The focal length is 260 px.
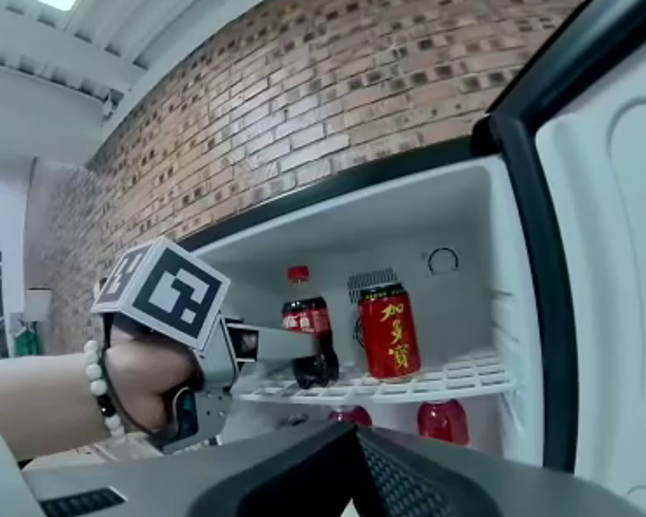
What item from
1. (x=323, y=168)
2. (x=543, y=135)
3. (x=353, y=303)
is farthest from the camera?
(x=323, y=168)

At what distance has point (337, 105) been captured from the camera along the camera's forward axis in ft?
2.314

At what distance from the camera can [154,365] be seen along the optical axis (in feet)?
0.551

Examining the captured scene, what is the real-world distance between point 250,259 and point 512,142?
1.166 ft

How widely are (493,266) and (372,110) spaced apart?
58.3cm

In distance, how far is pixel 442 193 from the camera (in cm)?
22.9

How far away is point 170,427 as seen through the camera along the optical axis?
0.566 ft

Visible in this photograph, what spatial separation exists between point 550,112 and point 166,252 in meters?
0.261

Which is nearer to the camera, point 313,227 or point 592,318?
point 592,318

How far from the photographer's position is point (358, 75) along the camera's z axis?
2.242 feet

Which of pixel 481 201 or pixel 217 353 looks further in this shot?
pixel 481 201

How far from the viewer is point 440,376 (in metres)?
0.258

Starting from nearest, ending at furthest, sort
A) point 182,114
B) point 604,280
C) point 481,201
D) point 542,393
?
point 604,280 → point 542,393 → point 481,201 → point 182,114

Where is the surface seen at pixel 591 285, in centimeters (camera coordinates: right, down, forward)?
(12.5, 0.9, 8.6)

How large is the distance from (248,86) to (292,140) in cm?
33.4

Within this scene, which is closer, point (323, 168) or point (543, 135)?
point (543, 135)

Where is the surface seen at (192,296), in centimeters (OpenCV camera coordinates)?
(-9.9, 2.7, 19.4)

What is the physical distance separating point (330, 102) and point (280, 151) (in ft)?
0.666

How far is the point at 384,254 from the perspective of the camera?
0.419 m

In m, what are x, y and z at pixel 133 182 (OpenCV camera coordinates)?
(-0.973, -0.404, 1.240)

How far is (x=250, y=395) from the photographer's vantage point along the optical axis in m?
0.331

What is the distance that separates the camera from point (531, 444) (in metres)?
0.145

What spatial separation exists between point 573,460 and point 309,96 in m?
0.915
